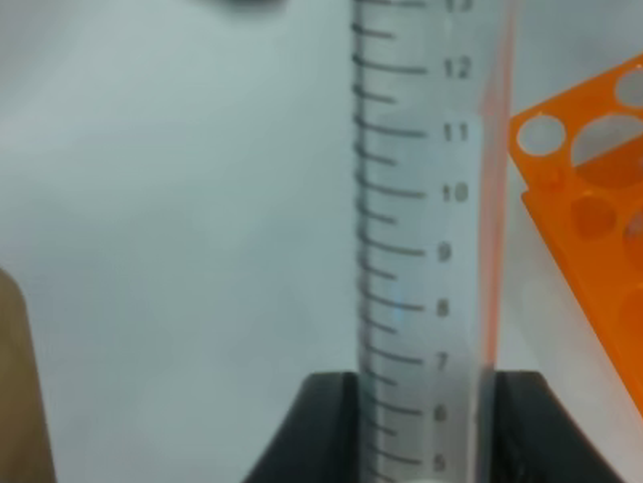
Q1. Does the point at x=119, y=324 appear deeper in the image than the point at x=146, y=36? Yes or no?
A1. no

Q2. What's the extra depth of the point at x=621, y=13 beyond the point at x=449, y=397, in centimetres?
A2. 30.0cm

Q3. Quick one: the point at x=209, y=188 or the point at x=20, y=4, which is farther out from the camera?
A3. the point at x=20, y=4

